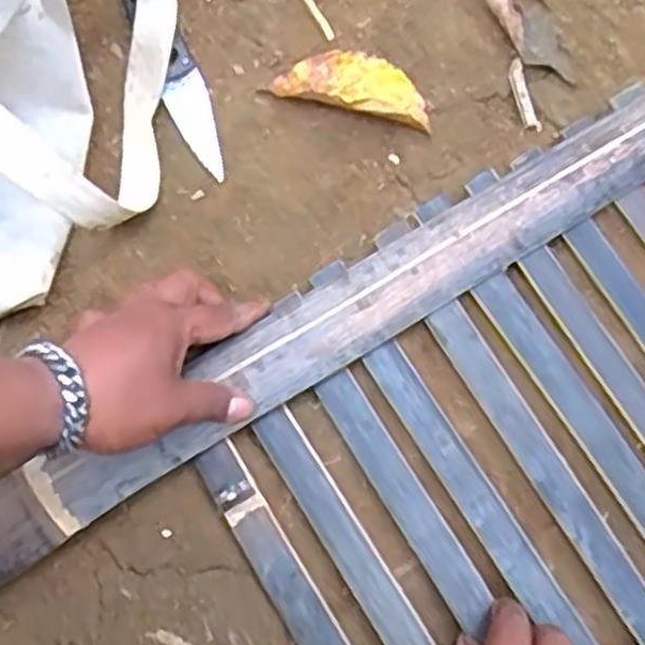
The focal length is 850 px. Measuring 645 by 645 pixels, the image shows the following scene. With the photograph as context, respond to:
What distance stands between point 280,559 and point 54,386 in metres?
0.177

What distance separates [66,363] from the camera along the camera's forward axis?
0.428m

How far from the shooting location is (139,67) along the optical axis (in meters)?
0.576

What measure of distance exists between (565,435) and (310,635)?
0.199 meters

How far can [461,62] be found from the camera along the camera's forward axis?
57.8 cm

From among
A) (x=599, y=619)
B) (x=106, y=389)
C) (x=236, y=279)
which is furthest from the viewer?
(x=236, y=279)

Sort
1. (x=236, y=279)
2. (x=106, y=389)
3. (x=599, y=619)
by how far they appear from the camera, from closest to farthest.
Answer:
(x=106, y=389) → (x=599, y=619) → (x=236, y=279)

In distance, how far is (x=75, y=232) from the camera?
1.824ft

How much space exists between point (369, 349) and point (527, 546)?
0.152 metres

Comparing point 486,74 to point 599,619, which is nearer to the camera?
point 599,619

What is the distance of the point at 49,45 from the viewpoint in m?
0.519

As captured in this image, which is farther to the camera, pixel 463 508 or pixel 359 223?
pixel 359 223

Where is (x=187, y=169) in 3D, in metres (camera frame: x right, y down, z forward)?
(-0.090, -0.102, 0.569)

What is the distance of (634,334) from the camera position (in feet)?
1.762

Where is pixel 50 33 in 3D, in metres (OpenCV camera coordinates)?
(-0.163, -0.174, 0.514)

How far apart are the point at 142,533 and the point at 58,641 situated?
0.077 meters

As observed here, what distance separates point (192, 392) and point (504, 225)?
0.715ft

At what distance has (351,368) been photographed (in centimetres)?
53.2

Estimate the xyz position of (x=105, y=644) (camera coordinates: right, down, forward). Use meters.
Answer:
(-0.129, 0.191, 0.510)

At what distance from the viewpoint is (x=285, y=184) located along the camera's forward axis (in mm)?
567

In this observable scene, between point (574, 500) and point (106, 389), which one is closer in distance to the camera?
point (106, 389)

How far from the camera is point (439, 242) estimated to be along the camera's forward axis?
0.530 m

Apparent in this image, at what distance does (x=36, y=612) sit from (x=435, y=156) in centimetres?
38.2
